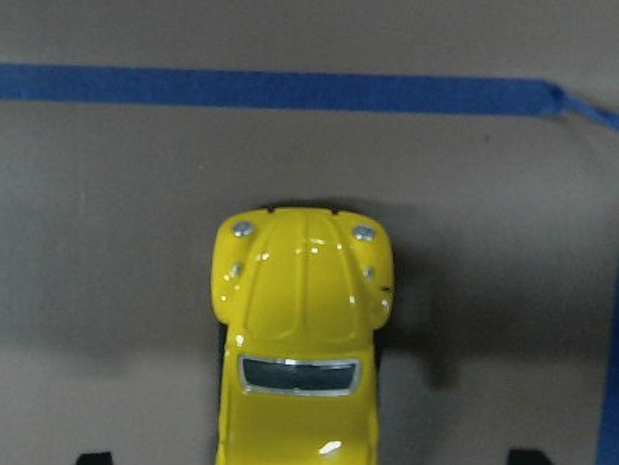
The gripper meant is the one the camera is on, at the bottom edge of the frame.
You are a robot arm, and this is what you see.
**Question:** So if I just push forward from here, do I pass within 3cm of the yellow beetle car @ (x=297, y=381)?
**Answer:** yep

